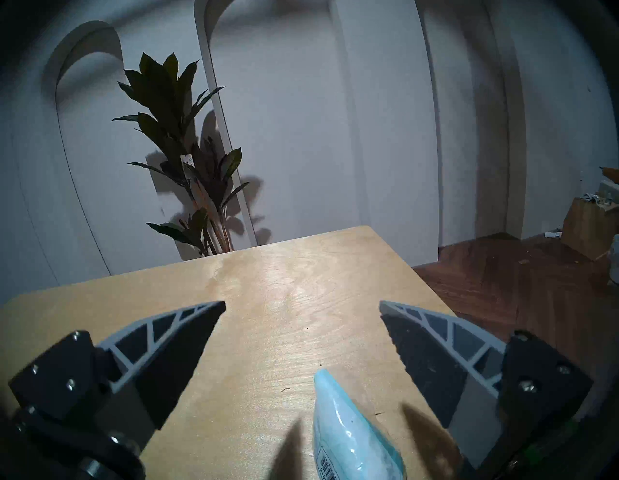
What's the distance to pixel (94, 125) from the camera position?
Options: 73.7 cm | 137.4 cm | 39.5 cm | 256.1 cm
137.4 cm
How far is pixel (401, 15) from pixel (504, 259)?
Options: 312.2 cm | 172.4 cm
172.4 cm
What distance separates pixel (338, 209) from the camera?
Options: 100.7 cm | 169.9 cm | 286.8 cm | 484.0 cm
169.9 cm
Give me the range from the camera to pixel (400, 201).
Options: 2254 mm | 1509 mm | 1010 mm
1509 mm
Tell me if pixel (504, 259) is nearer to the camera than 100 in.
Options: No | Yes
Yes
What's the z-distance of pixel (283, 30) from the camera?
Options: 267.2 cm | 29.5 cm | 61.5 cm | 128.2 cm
128.2 cm
